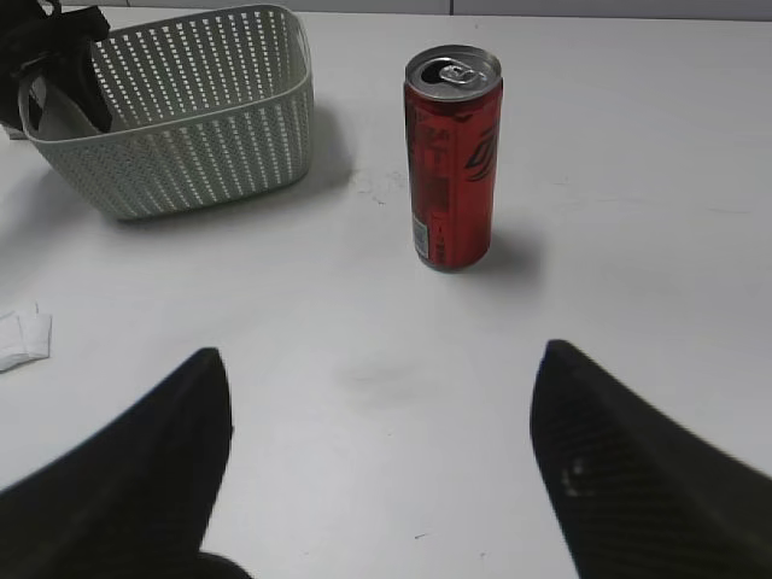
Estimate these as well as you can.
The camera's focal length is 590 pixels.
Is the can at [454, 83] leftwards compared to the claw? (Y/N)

N

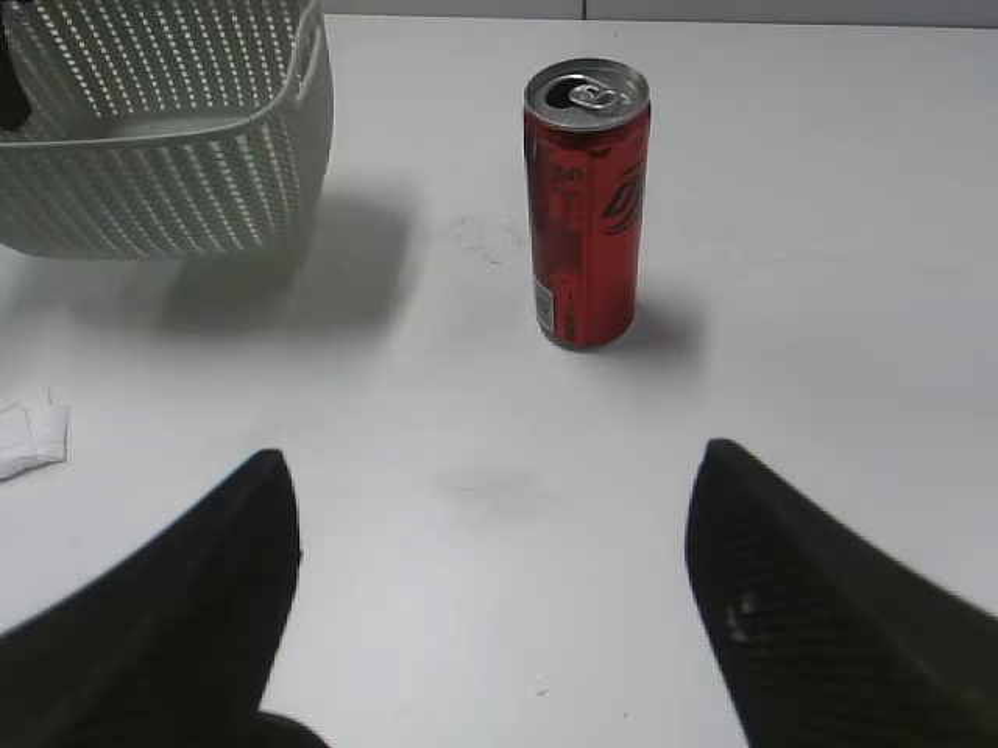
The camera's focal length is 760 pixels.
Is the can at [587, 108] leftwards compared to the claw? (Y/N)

N

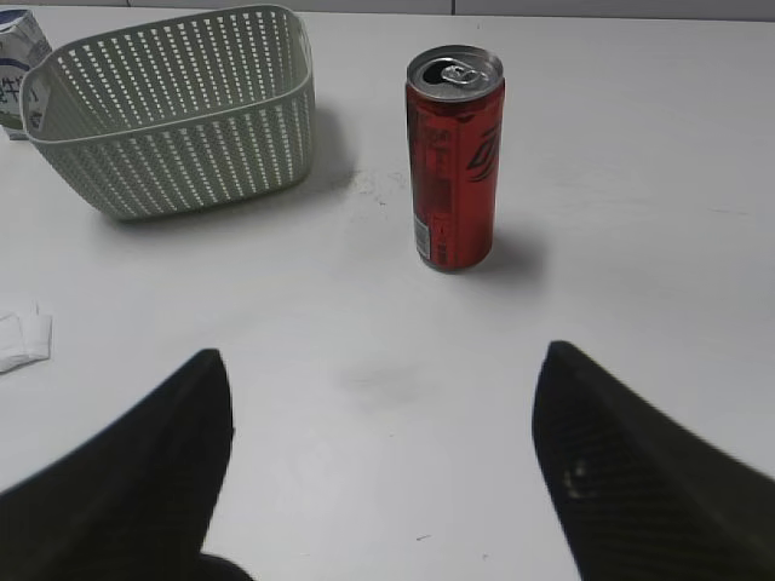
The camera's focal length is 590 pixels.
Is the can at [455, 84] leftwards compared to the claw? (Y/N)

N

